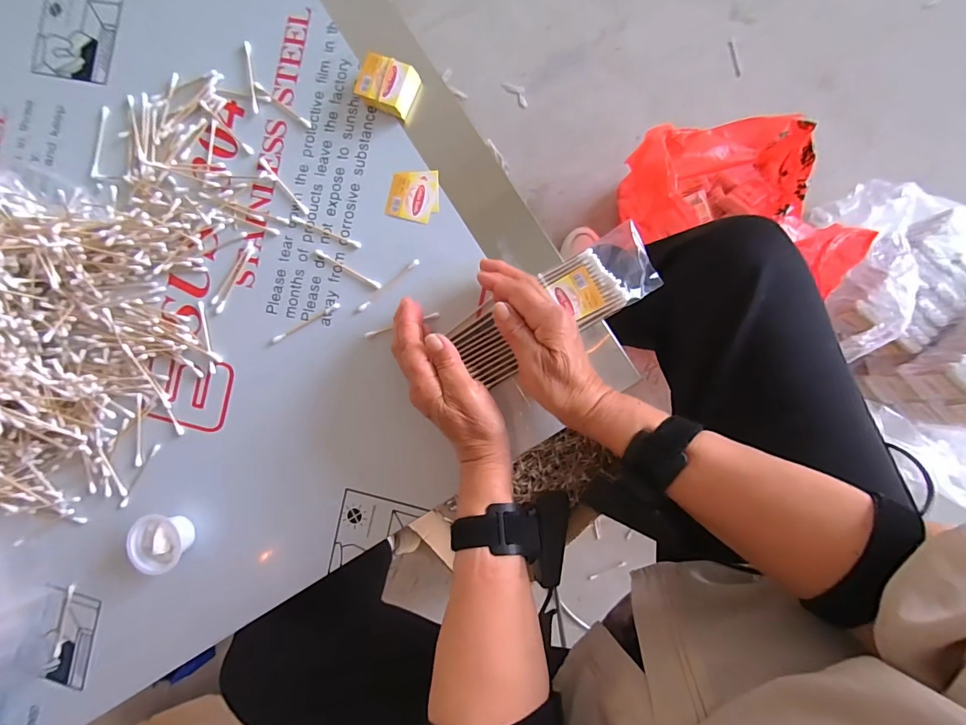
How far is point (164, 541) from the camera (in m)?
0.40
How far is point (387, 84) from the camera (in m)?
0.39
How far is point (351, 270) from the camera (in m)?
0.41
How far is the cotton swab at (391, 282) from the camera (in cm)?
41.0
